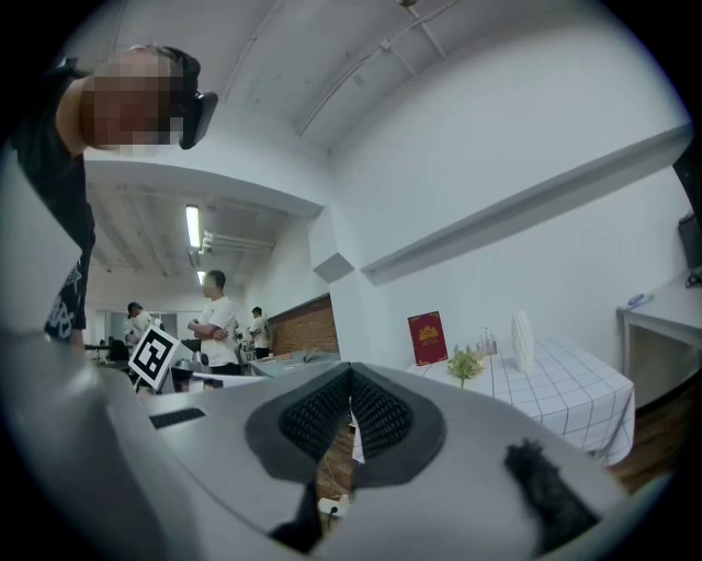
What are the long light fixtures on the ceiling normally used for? They are used to light up a room.
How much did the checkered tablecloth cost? Can't tell from the photo.
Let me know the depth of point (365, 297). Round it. 1.3 metres
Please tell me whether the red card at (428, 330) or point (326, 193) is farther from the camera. point (326, 193)
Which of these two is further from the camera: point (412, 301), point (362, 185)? point (362, 185)
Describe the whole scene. A gripper with dark textured fingers is in the foreground of a white-walled room. To the right is a table with a checkered cloth holding a red item with a gold design, a small plant and a white vase-like object. On the left, someone leans in close, and several people are farther back near work tables.
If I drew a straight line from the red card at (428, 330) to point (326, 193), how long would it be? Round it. 1.5 metres
